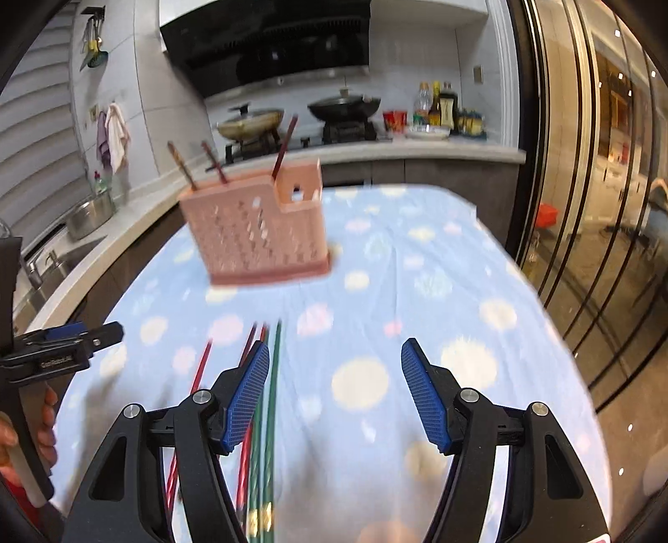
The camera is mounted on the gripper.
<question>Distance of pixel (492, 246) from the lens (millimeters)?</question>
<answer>370</answer>
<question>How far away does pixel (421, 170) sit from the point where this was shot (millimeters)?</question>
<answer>826</answer>
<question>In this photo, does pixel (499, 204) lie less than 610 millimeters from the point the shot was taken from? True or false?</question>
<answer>False.</answer>
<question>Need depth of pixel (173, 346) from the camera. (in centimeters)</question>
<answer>27.4</answer>
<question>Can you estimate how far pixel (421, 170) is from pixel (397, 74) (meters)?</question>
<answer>0.725</answer>
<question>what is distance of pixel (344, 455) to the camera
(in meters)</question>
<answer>0.170</answer>
